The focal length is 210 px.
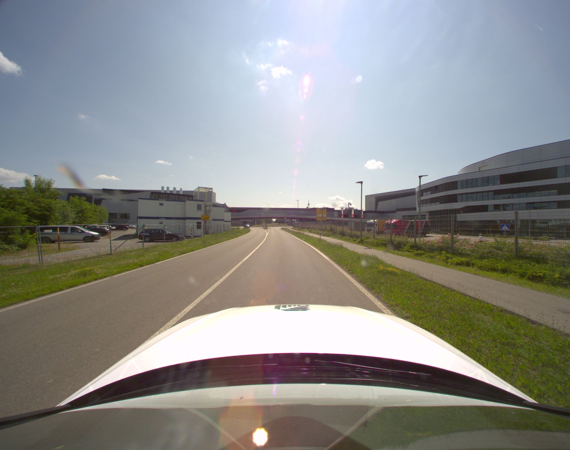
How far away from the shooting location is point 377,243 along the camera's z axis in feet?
50.2

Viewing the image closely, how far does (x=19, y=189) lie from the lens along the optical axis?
2637 cm

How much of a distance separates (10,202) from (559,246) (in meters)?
42.9

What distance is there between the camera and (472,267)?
812 cm

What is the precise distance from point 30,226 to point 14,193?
24.1 metres

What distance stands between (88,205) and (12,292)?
46.8 metres

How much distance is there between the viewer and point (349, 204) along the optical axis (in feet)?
99.7

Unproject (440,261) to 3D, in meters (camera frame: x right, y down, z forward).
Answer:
(6.59, 1.63, 9.31)

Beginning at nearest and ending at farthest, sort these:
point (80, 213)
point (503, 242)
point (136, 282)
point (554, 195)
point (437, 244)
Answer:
point (136, 282) → point (503, 242) → point (437, 244) → point (80, 213) → point (554, 195)

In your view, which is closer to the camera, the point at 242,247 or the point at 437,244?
the point at 437,244

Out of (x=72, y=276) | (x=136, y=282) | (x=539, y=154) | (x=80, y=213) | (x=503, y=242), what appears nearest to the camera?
(x=136, y=282)

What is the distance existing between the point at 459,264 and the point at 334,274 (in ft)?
19.2

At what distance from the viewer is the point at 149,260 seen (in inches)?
353

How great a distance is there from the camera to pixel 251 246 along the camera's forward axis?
1525cm

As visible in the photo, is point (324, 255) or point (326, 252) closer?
point (324, 255)

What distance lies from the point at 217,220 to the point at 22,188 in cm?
2562

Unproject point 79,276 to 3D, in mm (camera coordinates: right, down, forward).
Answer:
(-6385, 1586, 6507)

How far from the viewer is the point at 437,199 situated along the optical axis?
2980 inches

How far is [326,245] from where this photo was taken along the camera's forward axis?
45.8 ft

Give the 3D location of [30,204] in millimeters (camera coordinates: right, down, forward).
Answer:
(-28906, -2187, 23857)

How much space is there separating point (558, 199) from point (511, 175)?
34.9 ft

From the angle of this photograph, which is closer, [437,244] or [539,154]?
[437,244]

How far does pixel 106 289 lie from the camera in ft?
17.5
